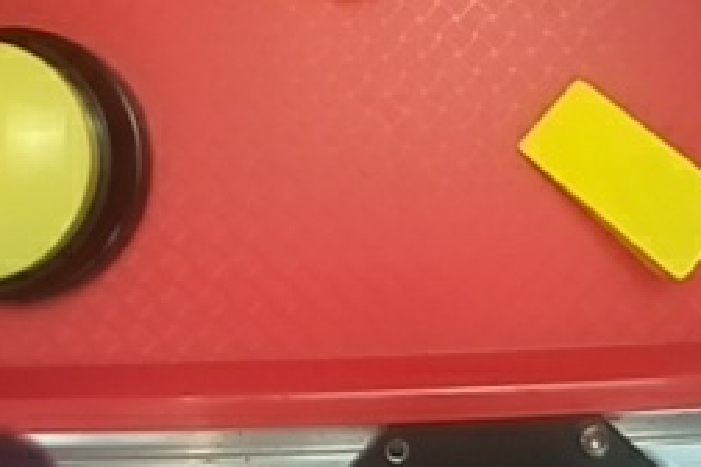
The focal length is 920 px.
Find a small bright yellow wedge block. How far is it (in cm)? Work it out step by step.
Position in the image: (669, 209)
Edges: (596, 219), (663, 141)
Size in the image = sqrt((663 - 596)^2 + (219 - 141)^2) = 103 px
True size ≈ 3.2 cm
Depth = focal length * true size / size in the image = 920 * 3.2 / 103 = 28.6 cm
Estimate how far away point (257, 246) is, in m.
0.29
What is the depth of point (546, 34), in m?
0.30
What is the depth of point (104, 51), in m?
0.29
